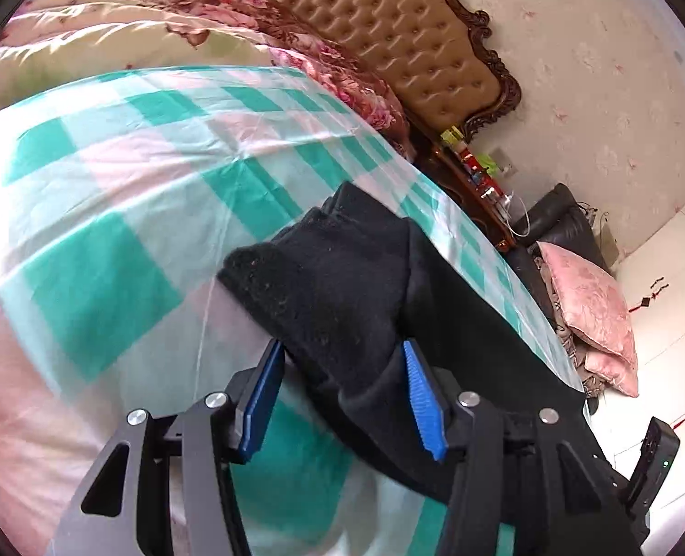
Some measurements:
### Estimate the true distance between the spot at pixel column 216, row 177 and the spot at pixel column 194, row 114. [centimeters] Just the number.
7.8

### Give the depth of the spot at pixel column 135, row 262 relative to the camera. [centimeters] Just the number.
9.7

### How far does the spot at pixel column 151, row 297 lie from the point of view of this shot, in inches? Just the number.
3.8

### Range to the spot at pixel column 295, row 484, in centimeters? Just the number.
9.9

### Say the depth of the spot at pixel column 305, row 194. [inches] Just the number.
8.2

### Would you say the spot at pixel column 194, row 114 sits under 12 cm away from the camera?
nope

